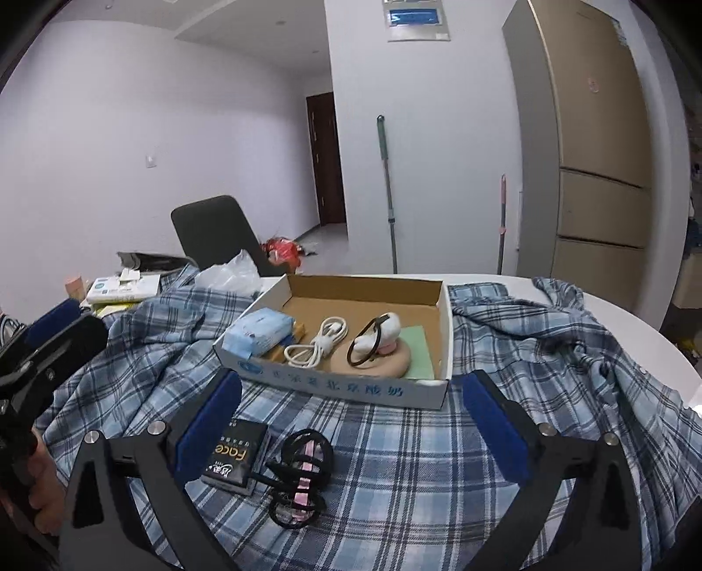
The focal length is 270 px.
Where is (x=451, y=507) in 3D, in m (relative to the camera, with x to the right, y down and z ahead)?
(0.070, 0.147, 0.132)

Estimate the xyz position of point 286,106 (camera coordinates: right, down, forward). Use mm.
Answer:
(-843, -2486, 2912)

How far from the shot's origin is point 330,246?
3291 millimetres

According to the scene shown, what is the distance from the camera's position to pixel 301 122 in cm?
334.7

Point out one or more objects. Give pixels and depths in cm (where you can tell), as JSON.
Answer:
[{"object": "black hair tie", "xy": [368, 341]}, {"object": "coiled white cable", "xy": [320, 341]}, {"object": "white table", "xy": [649, 338]}, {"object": "green card", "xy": [419, 352], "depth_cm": 27.4}, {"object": "blue tissue pack", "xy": [259, 330], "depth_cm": 26.5}]

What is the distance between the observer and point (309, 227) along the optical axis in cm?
389.7

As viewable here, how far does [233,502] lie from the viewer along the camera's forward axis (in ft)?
0.468

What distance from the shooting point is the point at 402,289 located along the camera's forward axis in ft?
1.211

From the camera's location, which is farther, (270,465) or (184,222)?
(184,222)

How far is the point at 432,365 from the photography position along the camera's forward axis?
25.3 cm

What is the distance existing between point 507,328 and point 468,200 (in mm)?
1125

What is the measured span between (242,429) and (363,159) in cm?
134.8

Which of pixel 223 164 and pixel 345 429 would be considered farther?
pixel 223 164

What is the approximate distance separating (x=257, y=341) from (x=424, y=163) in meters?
1.254

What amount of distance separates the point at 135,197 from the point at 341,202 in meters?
3.125

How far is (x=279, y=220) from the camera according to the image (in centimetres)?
310.0

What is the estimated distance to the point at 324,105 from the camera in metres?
3.359

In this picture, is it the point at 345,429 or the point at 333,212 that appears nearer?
the point at 345,429
